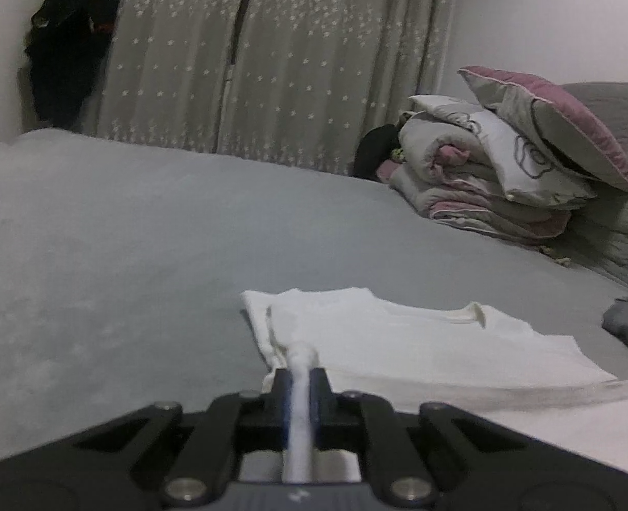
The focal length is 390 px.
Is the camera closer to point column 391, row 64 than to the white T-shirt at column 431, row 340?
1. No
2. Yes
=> 1.
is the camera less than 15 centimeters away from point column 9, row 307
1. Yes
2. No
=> 2.
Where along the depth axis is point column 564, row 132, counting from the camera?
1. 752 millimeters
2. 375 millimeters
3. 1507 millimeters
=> 1.
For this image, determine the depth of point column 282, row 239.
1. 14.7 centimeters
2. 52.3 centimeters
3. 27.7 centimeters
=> 2.
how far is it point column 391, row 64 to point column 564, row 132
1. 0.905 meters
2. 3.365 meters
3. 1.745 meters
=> 3.
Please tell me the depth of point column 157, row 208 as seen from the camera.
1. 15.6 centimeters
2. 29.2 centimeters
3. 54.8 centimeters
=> 3.
